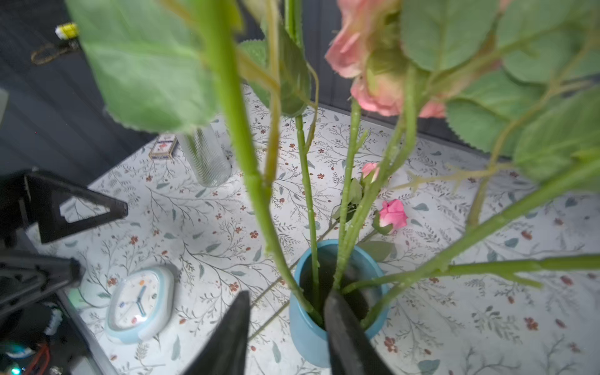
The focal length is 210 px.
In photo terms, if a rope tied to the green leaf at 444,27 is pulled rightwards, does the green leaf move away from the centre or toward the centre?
away from the centre
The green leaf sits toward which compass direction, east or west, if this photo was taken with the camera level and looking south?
west
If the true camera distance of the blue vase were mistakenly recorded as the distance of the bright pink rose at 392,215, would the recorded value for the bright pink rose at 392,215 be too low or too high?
too low
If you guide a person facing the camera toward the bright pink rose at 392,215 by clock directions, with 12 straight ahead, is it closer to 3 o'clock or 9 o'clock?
9 o'clock
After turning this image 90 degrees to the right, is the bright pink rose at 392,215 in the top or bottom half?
bottom
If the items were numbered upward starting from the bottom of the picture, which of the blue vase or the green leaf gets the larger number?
the green leaf
